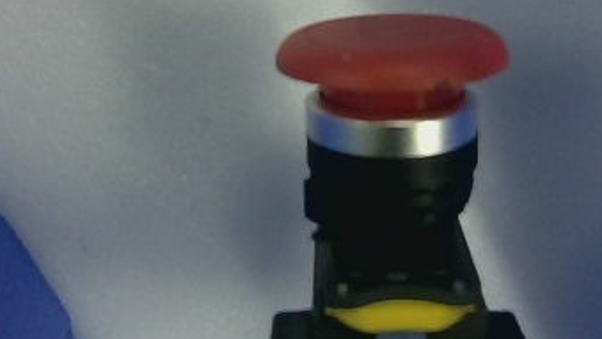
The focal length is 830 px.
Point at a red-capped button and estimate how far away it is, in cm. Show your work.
Position in the image: (382, 64)
Endpoints: (277, 66), (505, 66)
Span in pixels = 505 - 277 = 228 px
Physical span ≈ 4.0 cm
Distance = focal length · physical span / span in pixels = 830 · 4.0 / 228 = 14.6 cm
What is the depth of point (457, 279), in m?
0.14
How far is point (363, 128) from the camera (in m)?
0.14
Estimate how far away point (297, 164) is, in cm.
19.3
